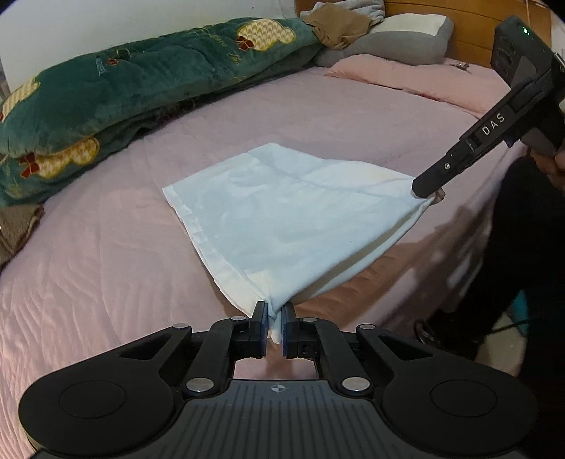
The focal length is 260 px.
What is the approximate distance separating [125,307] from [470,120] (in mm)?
786

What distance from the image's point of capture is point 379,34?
0.720 m

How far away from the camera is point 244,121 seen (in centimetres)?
61.6

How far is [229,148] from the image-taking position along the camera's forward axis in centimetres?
50.7

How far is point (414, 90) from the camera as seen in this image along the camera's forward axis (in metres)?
0.630

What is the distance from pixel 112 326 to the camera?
0.791 feet

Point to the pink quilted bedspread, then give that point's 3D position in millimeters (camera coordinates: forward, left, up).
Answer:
(105, 282), at (291, 226, -48)

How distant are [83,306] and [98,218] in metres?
0.227

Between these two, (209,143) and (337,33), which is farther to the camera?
(337,33)

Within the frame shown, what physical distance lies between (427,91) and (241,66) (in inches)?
24.98

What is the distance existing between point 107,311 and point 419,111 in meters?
0.738

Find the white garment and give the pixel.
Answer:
[290,215]

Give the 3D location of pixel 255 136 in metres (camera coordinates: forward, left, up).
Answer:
(0.530, 0.051, 0.233)

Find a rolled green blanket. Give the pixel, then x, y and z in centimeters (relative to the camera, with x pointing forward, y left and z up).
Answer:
(141, 81), at (60.1, 41.3, 49.0)

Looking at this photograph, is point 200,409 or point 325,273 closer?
point 200,409

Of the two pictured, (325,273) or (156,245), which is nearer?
(325,273)

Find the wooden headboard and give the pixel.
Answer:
(469, 21)

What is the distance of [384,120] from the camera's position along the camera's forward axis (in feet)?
1.658

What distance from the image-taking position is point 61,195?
0.576 metres

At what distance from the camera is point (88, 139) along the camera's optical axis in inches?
22.90

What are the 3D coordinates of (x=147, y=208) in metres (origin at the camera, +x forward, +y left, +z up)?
(0.402, 0.220, 0.062)
